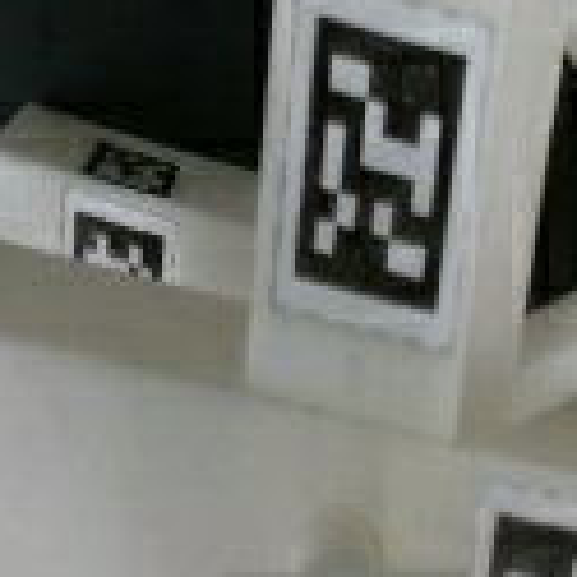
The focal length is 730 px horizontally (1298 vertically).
- the tag at (390,159) distance to camera: 9.6cm
- the point at (233,316) to the tag at (390,159) straight line: 3.2cm
- camera-to-point at (57,219) distance: 16.6cm
